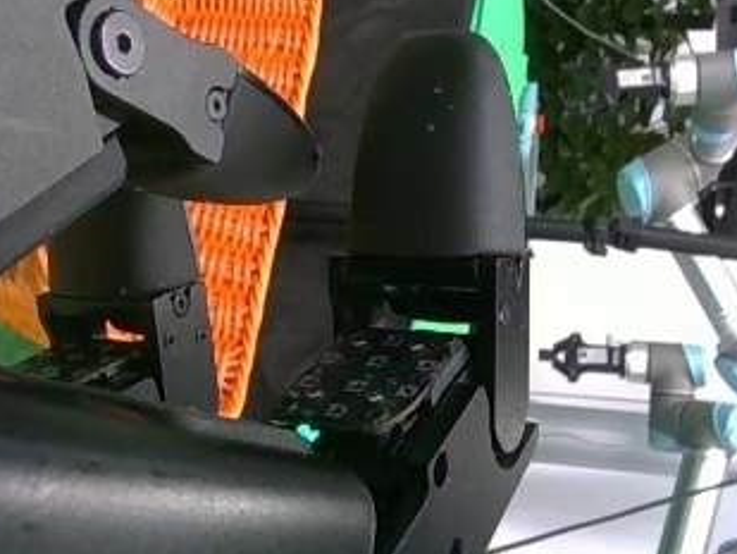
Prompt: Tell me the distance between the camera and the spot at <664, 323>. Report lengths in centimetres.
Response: ~206 cm.

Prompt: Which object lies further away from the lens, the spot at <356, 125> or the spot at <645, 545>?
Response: The spot at <645, 545>.

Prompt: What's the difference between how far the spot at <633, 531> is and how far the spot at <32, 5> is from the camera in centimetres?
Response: ~171 cm.

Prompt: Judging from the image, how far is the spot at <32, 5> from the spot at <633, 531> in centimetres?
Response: ~188 cm.

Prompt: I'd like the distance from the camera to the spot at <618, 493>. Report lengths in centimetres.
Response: ~179 cm.

